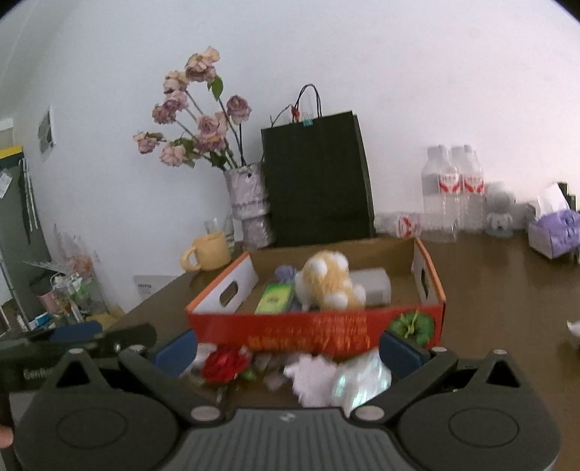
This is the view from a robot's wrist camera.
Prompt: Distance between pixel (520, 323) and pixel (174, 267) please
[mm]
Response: 1241 mm.

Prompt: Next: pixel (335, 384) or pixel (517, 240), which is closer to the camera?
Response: Pixel (335, 384).

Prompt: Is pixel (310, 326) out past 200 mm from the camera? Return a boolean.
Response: True

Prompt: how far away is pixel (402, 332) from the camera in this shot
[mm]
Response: 279 mm.

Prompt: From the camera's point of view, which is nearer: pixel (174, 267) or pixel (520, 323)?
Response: Pixel (520, 323).

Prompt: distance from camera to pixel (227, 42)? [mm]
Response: 741 mm.

